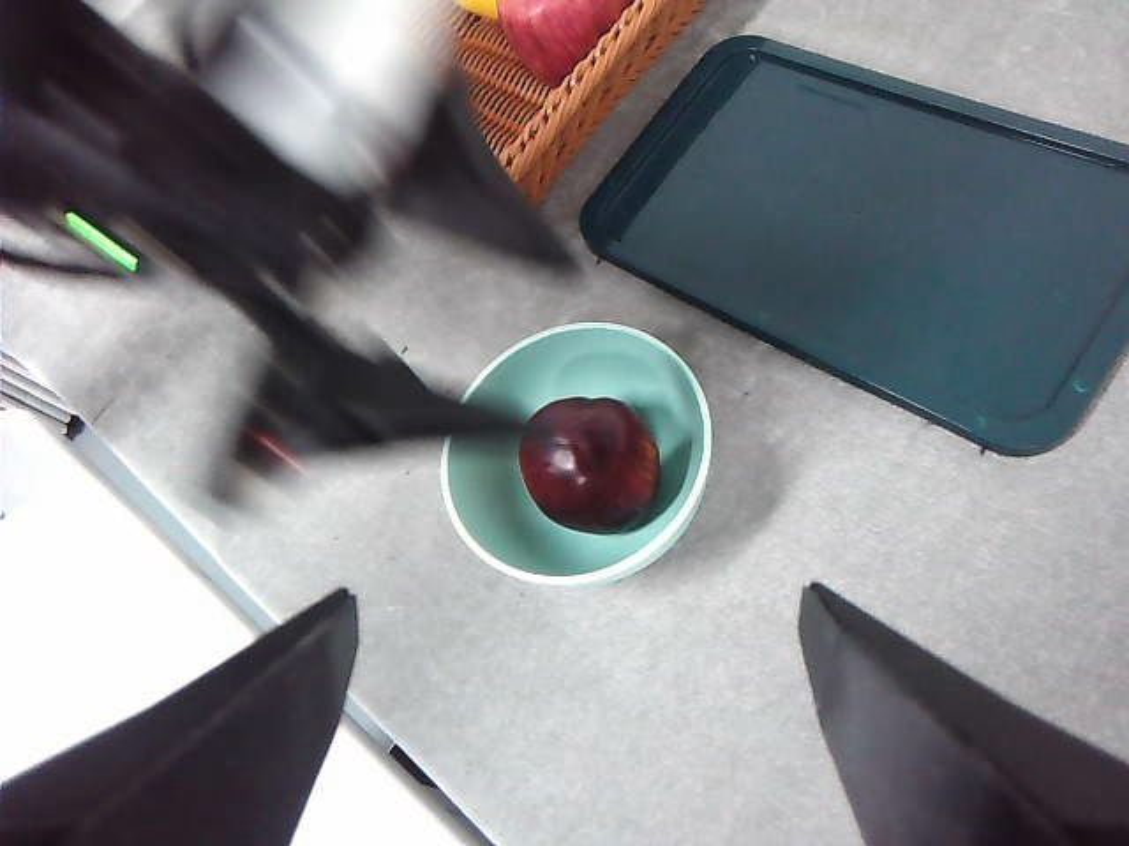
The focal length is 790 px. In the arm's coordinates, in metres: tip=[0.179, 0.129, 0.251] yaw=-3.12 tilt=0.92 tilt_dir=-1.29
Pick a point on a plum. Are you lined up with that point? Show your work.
Plum: pixel (591, 462)
Where the gripper would land, going straight down: (766, 766)
Gap right in the image ≈ -0.050 m
Gap up in the image ≈ 0.108 m
Image right, in the arm's axes = (cos(yaw), sin(yaw)) = (cos(-3.12), sin(-3.12)) = (-1.000, -0.022)
Image up, in the arm's axes = (-sin(yaw), cos(yaw)) = (0.022, -1.000)
Move = gap right × image right + gap up × image up = -0.050 × (-1.000, -0.022) + 0.108 × (0.022, -1.000) = (0.052, -0.107) m
New position = tip + move = (0.179, 0.129) + (0.052, -0.107) = (0.231, 0.022) m
Distance to move = √(0.052² + (-0.107)²) = 0.119 m
Lined up (within 0.02 m)? 0.119 ≥ 0.02, so no
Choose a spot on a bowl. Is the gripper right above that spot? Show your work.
Bowl: pixel (485, 512)
Where the gripper would land, going straight down: (766, 766)
Gap right in the image ≈ -0.108 m
Gap up in the image ≈ 0.104 m
Image right, in the arm's axes = (cos(yaw), sin(yaw)) = (cos(-3.12), sin(-3.12)) = (-1.000, -0.022)
Image up, in the arm's axes = (-sin(yaw), cos(yaw)) = (0.022, -1.000)
Move = gap right × image right + gap up × image up = -0.108 × (-1.000, -0.022) + 0.104 × (0.022, -1.000) = (0.110, -0.102) m
New position = tip + move = (0.179, 0.129) + (0.110, -0.102) = (0.289, 0.027) m
Distance to move = √(0.110² + (-0.102)²) = 0.150 m
Lined up (within 0.02 m)? 0.150 ≥ 0.02, so no
